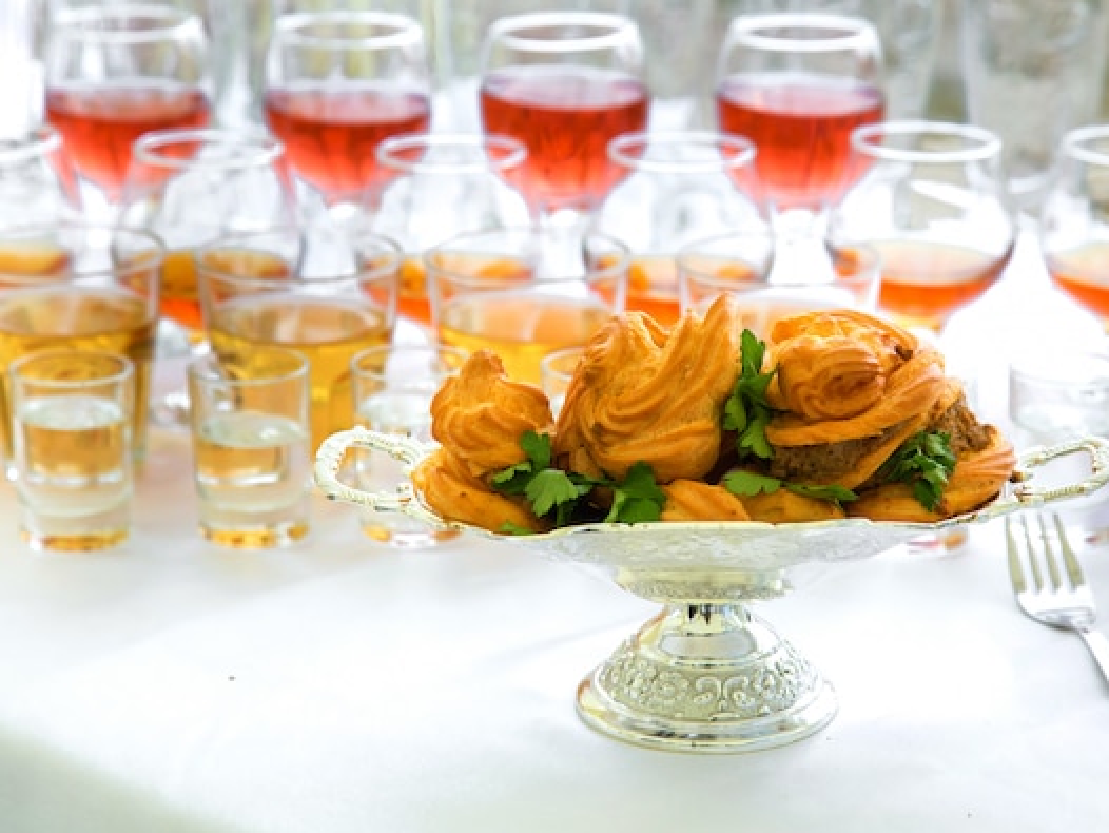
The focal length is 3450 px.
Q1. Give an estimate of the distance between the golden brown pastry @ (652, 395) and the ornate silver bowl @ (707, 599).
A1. 0.08 m

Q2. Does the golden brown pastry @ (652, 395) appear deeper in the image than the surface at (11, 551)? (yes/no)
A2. no

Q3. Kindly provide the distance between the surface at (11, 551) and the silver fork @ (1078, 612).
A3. 0.39 m

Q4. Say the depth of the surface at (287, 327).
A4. 1.35 m

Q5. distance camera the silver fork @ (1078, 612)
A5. 1.20 m

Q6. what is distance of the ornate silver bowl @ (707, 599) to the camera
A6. 1.12 m

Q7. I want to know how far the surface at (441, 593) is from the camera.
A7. 1.23 m

